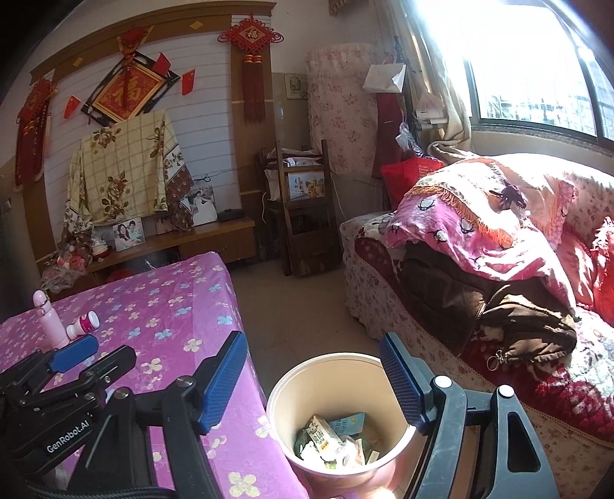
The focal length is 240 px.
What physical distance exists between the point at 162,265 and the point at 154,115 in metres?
1.107

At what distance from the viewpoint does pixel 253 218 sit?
1.832 metres

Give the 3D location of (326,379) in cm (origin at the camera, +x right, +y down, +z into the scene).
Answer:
(3.5, 23.6, 47.2)

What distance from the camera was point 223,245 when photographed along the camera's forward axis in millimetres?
1532

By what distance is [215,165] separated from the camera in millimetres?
1583

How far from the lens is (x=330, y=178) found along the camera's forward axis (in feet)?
4.967

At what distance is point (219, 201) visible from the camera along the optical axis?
169.8 cm

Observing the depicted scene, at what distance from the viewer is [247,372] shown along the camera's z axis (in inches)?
13.44

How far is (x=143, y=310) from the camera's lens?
1.683ft

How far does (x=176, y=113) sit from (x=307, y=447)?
6.758 ft

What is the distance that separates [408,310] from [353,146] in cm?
132.5

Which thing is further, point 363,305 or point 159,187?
point 159,187

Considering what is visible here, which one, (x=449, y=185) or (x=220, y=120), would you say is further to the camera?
(x=220, y=120)

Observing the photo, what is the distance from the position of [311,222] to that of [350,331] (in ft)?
2.947

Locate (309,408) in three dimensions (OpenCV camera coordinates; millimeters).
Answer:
(-2, 323, 487)

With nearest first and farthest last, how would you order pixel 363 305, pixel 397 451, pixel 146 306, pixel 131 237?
1. pixel 397 451
2. pixel 146 306
3. pixel 363 305
4. pixel 131 237

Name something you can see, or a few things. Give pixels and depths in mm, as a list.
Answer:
- sofa [476, 359]: 416 mm
- cream round bin [338, 407]: 509 mm

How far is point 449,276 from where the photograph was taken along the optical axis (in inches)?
20.94
